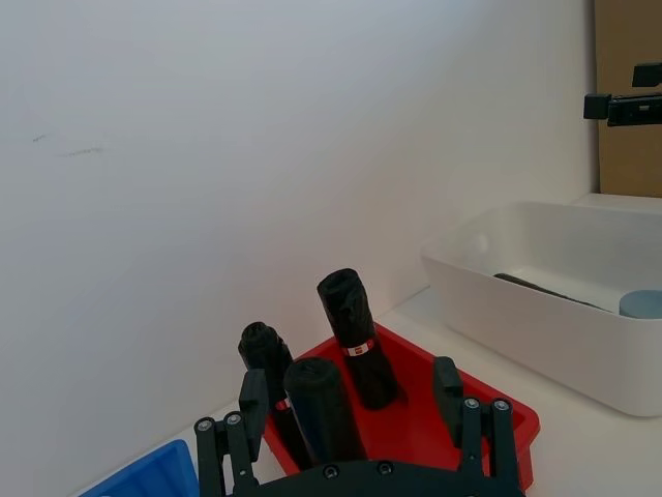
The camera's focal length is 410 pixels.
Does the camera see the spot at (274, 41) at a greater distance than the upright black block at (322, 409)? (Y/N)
Y
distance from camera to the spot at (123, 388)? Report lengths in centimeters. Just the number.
47.5
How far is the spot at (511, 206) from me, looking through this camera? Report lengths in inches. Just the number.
23.6
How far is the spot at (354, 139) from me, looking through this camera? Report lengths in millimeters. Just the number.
566
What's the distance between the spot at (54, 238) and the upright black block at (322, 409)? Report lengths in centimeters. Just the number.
33.4
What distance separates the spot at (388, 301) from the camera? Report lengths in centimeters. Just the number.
64.8
